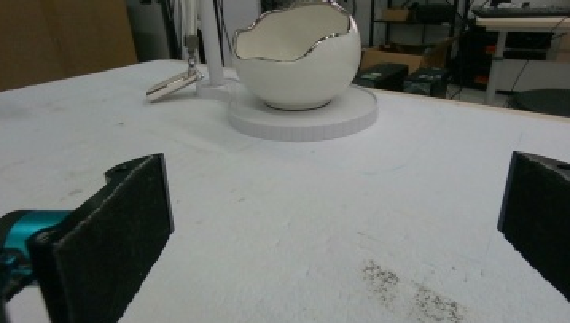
the surface at (x=456, y=236) depth (m): 0.195
lens-to-surface at (x=470, y=159) distance (m): 0.273
the surface at (x=89, y=155) distance from the surface at (x=538, y=96) (m): 1.165
the surface at (x=164, y=112) depth value (m): 0.422
closer to camera (the surface at (x=89, y=155) vs the surface at (x=538, y=96)): surface at (x=89, y=155)
